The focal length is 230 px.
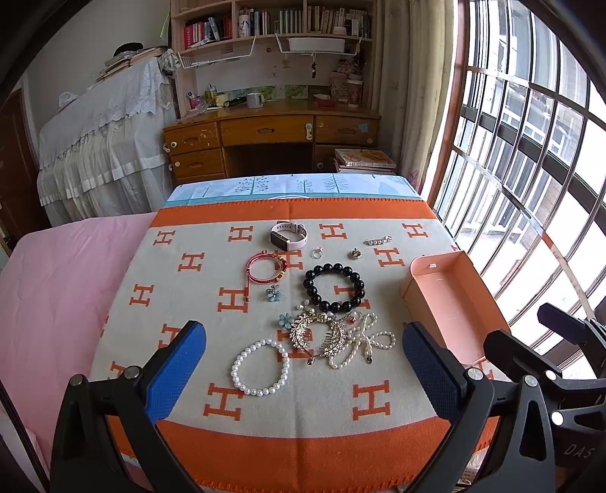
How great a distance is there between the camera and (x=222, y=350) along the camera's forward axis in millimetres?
275

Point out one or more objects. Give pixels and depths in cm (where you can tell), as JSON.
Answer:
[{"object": "white pearl bracelet", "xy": [260, 367]}, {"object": "pearl bar pin", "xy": [377, 241], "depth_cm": 41.1}, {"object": "wooden desk", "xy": [272, 129], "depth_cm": 106.2}, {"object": "barred window", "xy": [530, 152]}, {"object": "black bead bracelet", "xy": [333, 289]}, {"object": "white smartwatch", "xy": [288, 235], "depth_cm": 42.7}]

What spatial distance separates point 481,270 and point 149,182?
172.0 centimetres

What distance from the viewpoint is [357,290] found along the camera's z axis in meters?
0.34

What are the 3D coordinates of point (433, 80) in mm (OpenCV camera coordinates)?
(431, -580, 505)

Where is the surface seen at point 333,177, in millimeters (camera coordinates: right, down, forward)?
(86, -214, 599)

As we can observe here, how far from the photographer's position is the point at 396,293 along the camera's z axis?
33.6 centimetres

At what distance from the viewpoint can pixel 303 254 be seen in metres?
0.40

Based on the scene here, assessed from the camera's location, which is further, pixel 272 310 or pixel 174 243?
pixel 174 243

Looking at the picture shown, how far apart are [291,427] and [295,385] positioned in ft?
0.18

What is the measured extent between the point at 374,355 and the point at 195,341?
24.0 cm

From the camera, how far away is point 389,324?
299mm

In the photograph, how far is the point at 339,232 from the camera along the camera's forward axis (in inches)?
17.11

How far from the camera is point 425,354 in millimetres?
83

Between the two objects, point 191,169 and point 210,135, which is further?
point 191,169

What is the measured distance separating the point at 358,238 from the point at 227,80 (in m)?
1.57

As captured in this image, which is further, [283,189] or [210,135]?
[210,135]

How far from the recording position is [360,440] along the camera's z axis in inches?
7.63
